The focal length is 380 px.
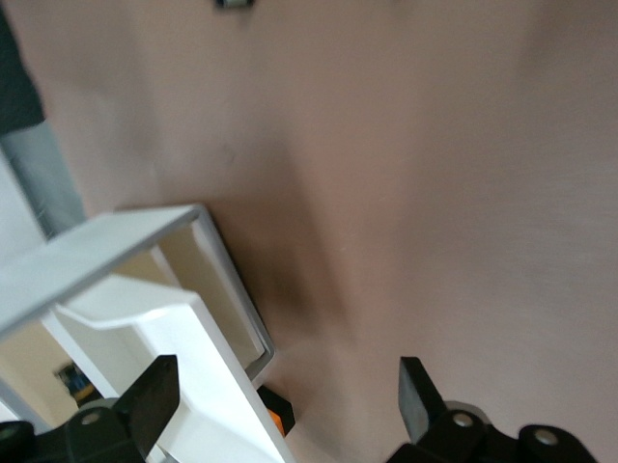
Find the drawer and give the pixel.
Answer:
(183, 328)

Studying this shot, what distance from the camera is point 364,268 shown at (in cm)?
39.7

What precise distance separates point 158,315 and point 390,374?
294 millimetres

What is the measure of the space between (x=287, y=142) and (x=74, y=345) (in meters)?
0.316

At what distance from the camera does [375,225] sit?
0.358 m

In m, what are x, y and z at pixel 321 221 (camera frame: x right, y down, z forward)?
(0.010, -0.015, 0.402)

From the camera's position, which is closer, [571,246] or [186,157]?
[571,246]

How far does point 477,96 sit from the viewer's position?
250 millimetres

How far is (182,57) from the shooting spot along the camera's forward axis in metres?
0.403

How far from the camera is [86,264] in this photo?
1.424 ft

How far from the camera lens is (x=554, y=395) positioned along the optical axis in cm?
33.2

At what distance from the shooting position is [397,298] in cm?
39.1

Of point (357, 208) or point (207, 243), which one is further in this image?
point (207, 243)

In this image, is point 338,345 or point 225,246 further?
point 225,246

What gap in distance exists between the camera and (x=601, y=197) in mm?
236

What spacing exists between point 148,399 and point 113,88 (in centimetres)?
52.4

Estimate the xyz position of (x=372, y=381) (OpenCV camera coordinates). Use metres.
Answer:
(0.080, 0.194, 0.495)

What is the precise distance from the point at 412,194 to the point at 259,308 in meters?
0.343
